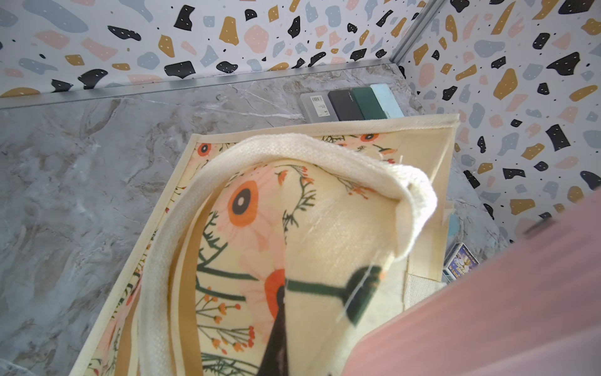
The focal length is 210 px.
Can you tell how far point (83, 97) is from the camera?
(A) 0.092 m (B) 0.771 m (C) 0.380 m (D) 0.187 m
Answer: (C) 0.380 m
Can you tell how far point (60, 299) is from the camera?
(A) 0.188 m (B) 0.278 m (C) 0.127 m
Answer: (B) 0.278 m
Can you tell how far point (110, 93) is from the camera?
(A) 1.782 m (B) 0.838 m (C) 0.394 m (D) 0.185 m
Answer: (C) 0.394 m
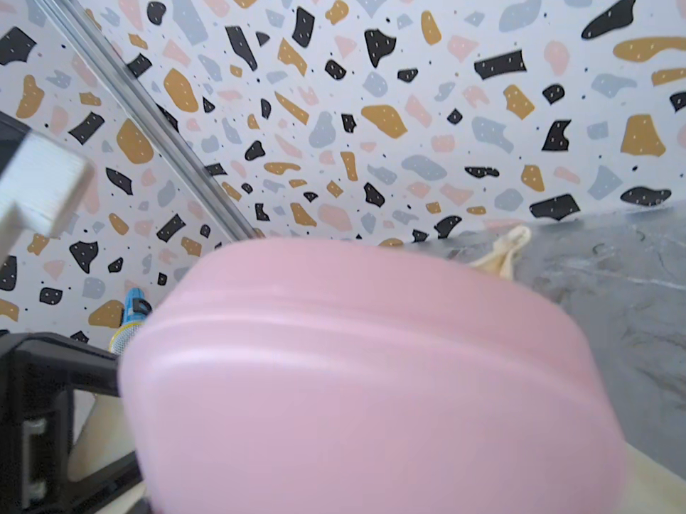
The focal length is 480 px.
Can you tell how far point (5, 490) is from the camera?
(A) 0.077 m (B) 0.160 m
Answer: (B) 0.160 m
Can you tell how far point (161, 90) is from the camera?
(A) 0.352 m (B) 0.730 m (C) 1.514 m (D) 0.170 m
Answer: (B) 0.730 m
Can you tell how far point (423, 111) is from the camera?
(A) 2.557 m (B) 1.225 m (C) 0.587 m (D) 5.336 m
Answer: (C) 0.587 m
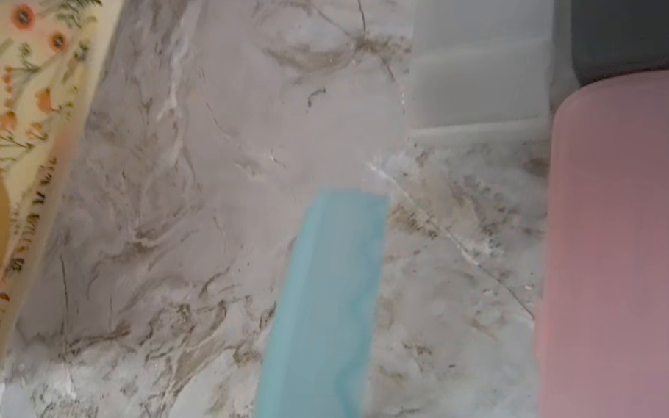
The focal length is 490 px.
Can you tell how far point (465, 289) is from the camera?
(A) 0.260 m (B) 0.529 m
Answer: (A) 0.260 m
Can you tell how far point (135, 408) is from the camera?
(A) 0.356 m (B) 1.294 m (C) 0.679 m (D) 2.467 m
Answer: (A) 0.356 m
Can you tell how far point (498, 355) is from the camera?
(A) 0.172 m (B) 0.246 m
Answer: (B) 0.246 m
